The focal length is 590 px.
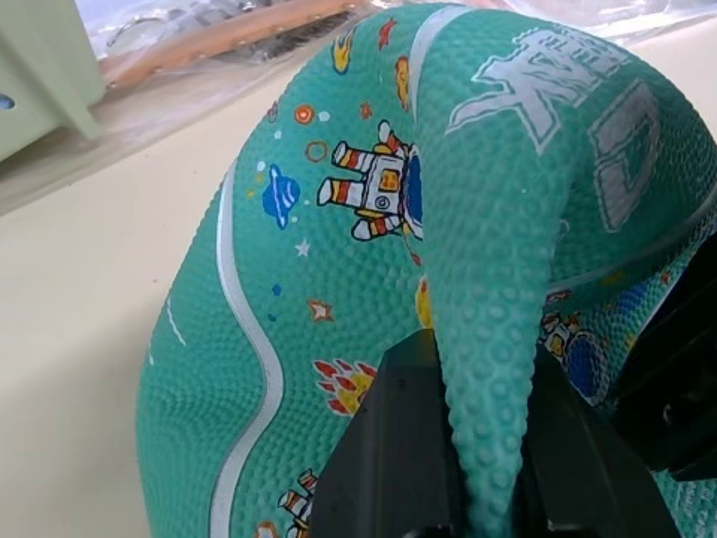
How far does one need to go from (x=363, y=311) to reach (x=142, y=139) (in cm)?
29.8

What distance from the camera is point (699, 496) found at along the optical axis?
12.9 cm

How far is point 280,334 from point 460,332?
71mm

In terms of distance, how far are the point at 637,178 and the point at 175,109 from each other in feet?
1.143

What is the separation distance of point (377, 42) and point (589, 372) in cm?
7.9

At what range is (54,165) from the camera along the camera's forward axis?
345 mm

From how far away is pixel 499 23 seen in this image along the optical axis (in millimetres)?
94

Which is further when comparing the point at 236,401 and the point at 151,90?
the point at 151,90

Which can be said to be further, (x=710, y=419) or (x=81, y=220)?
(x=81, y=220)

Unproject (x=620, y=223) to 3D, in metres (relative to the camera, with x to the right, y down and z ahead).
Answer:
(0.049, -0.009, 0.107)

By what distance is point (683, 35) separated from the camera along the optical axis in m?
0.480

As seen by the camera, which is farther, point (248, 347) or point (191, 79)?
point (191, 79)

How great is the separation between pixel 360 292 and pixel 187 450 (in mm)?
53

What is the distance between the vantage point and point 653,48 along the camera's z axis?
0.460m

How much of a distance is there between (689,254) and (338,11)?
0.413 meters

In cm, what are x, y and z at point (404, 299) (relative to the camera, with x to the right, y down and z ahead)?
(0.9, 0.6, 11.4)

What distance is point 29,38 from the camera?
1.009 feet

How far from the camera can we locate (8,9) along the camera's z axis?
0.294 meters

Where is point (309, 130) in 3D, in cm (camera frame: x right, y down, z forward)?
(-1.0, -2.9, 12.7)

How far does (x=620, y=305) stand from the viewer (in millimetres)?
123

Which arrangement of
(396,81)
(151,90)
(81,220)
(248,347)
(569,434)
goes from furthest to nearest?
(151,90) > (81,220) > (248,347) > (396,81) > (569,434)

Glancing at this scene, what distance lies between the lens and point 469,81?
75 mm

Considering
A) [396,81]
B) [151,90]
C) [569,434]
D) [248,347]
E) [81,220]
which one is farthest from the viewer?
[151,90]
